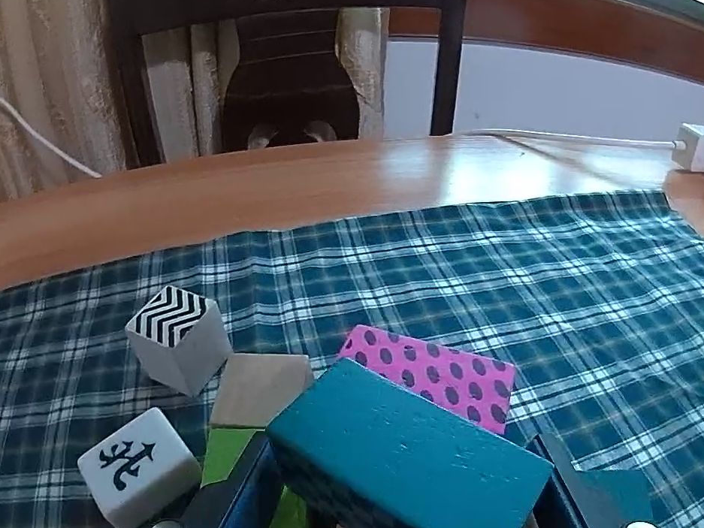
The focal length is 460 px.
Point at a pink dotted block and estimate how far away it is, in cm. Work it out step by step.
Pixel: (432, 378)
Edges: (357, 326), (509, 402)
Span in the image = √((509 - 357)² + (402 - 326)²) = 170 px
Physical span ≈ 6.0 cm
Distance from the camera = focal length · physical span / span in the image = 460 · 6.0 / 170 = 16.2 cm
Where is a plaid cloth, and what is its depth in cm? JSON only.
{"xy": [476, 276], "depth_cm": 24.4}
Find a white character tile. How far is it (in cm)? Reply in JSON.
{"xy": [135, 472], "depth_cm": 12.9}
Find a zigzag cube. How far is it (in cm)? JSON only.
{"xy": [176, 335], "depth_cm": 16.1}
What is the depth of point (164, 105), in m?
0.479
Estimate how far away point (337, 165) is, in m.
0.346
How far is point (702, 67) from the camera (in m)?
0.681
